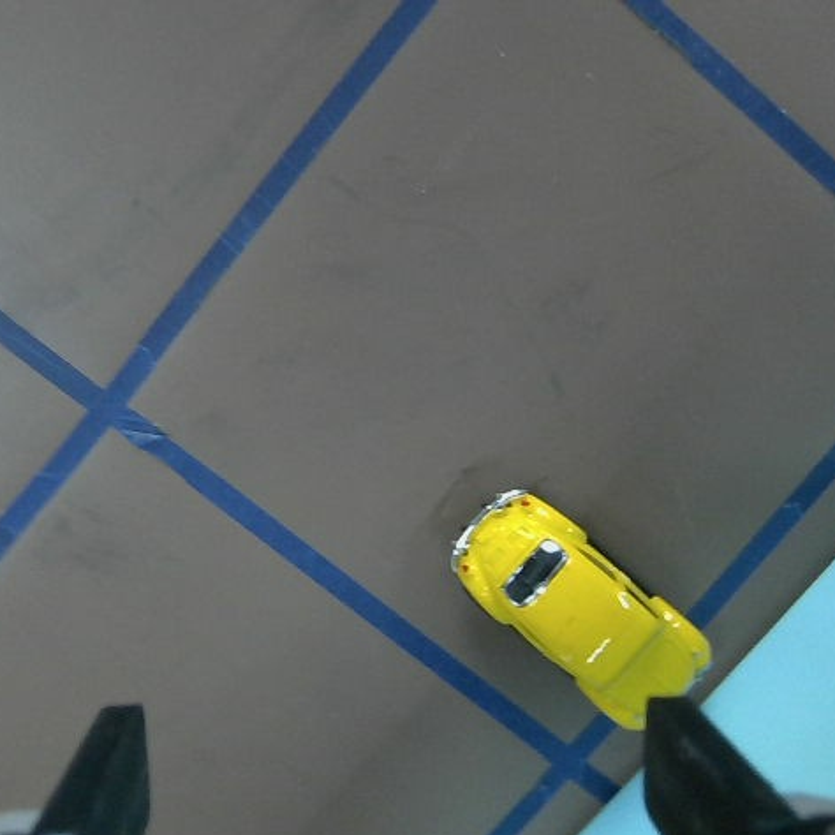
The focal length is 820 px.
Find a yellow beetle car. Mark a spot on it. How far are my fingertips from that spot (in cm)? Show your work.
Where the fingertips would meet: at (389, 717), depth ~ 16.0 cm
Yellow beetle car: at (524, 559), depth ~ 29.7 cm
Forward = object depth - fingertip depth = 29.7 - 16.0 = 13.7 cm
Right of the fingertips ~ 5.9 cm
Down from the fingertips ~ -0.8 cm
Distance = sqrt(forward**2 + right**2 + down**2) = sqrt(13.7**2 + 5.9**2 + (-0.8)**2) = 14.9 cm
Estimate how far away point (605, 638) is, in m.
0.290
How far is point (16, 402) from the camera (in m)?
0.311
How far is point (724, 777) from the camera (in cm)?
11.6
